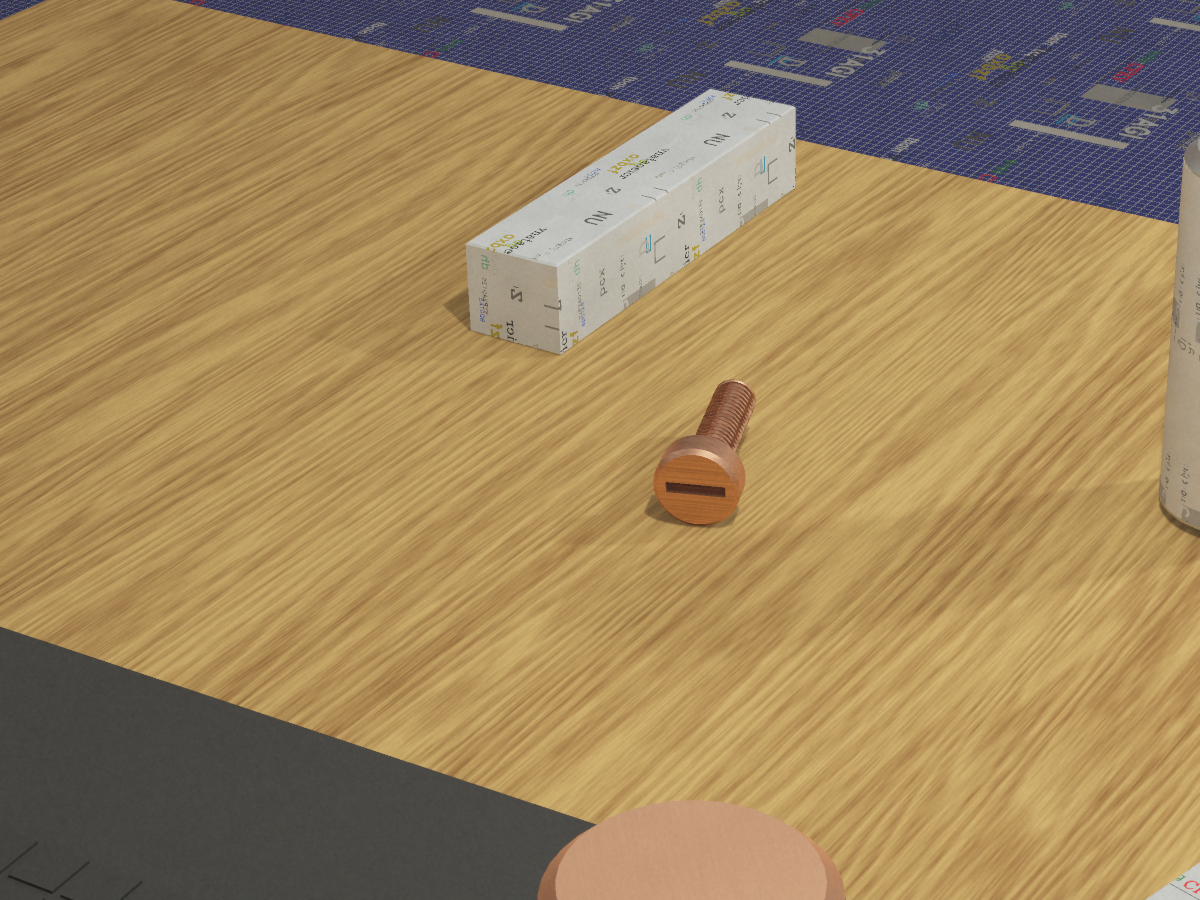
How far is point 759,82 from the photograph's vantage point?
316.5 cm

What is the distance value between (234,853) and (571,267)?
0.35 meters

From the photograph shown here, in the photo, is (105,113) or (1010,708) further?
(105,113)

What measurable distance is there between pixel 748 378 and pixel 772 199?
160 mm

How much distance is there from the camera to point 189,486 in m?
1.01

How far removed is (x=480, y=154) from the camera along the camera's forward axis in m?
1.26

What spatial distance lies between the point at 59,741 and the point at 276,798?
7.6 centimetres

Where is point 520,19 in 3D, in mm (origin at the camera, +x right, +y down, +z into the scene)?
(-95, -515, 3367)

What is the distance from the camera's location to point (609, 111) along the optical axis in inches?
51.29

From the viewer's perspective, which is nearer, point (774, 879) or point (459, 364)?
point (774, 879)

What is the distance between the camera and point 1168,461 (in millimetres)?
954

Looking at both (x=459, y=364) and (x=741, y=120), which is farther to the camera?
(x=741, y=120)

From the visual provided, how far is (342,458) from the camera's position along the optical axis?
1.02 m

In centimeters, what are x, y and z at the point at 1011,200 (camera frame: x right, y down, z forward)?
(17.5, -10.6, 120.1)

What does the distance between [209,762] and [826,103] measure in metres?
2.35

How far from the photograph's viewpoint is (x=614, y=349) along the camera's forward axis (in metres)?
1.09

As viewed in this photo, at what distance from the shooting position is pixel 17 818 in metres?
0.81

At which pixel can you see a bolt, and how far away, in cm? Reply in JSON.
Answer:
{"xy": [707, 461], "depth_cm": 95.6}
